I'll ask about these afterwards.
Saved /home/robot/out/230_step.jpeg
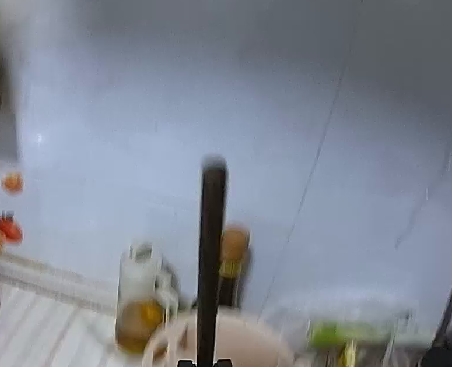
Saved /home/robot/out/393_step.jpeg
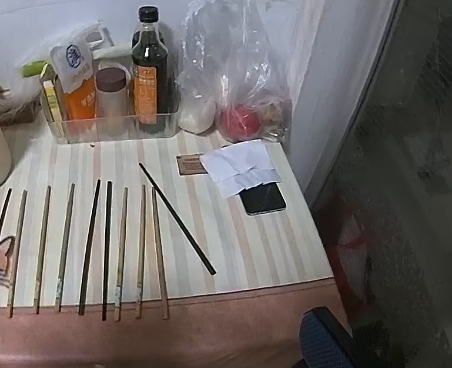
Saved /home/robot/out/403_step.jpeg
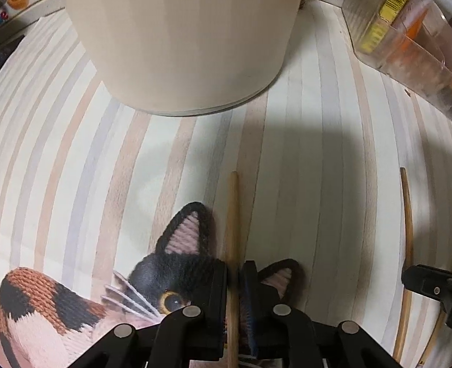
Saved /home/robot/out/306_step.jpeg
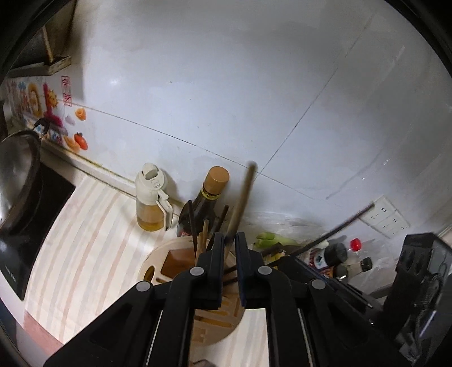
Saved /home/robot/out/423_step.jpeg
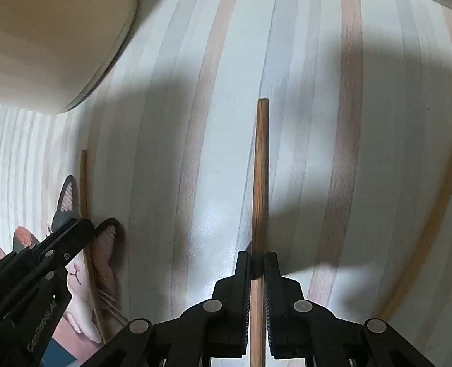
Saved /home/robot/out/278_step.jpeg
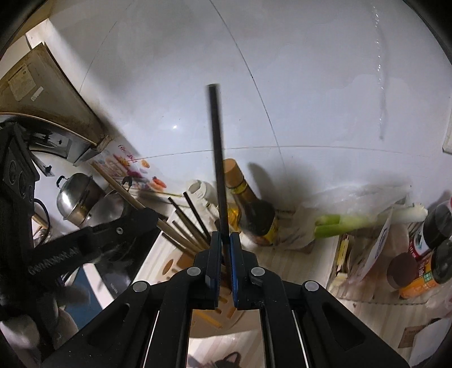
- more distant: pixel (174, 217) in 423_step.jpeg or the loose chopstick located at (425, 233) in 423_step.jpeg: Pixel (174, 217) in 423_step.jpeg
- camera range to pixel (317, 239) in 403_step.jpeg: 14.1 cm
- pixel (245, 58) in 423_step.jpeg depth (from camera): 11.1 cm
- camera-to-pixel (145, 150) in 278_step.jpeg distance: 38.0 cm
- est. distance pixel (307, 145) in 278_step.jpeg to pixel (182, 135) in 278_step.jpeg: 19.8 cm
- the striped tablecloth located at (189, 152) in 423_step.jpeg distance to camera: 12.2 cm
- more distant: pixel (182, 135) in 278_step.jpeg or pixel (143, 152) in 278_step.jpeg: Pixel (143, 152) in 278_step.jpeg
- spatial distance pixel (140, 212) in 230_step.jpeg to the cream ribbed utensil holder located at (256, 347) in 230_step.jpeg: 23.6 cm
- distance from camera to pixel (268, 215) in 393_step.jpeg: 59.5 cm
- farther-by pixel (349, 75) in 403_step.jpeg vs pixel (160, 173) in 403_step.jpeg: 2.6 cm
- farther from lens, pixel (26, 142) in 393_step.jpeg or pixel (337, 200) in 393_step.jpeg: Pixel (337, 200) in 393_step.jpeg
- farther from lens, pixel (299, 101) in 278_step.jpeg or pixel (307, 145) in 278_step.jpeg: Pixel (307, 145) in 278_step.jpeg
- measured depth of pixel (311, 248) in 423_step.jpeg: 10.6 cm
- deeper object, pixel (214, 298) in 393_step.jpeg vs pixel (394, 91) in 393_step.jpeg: Pixel (394, 91) in 393_step.jpeg
